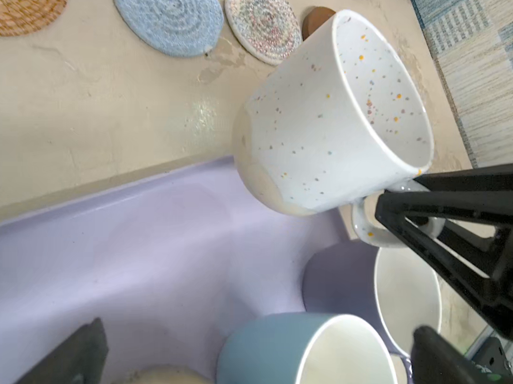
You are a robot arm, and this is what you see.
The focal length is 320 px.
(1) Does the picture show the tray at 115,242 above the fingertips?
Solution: yes
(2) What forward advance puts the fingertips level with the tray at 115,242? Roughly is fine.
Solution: roughly 12 cm
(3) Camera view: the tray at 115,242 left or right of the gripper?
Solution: left
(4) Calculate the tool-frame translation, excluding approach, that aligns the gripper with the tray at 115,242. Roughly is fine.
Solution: 10 cm to the left and 6 cm down
